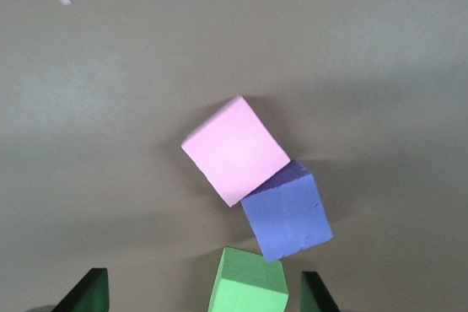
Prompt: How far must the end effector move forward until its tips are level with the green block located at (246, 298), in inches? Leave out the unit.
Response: 4.3

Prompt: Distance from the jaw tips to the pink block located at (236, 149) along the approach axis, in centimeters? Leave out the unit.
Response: 9.0

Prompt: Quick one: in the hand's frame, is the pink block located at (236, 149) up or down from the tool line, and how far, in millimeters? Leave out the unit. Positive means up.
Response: +65

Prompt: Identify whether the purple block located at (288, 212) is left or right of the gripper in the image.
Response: right

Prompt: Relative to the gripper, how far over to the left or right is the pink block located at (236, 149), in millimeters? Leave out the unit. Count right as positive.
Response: +19

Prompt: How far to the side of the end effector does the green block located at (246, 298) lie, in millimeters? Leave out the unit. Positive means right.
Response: +28

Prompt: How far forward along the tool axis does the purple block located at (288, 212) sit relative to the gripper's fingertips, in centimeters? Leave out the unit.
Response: 9.8

